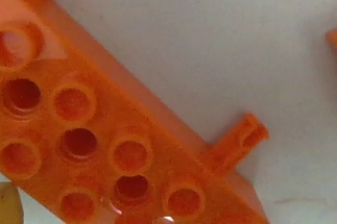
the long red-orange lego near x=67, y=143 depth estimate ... 4 inches.
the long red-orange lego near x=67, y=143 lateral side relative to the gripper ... Left.
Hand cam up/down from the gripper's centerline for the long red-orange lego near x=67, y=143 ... Up.
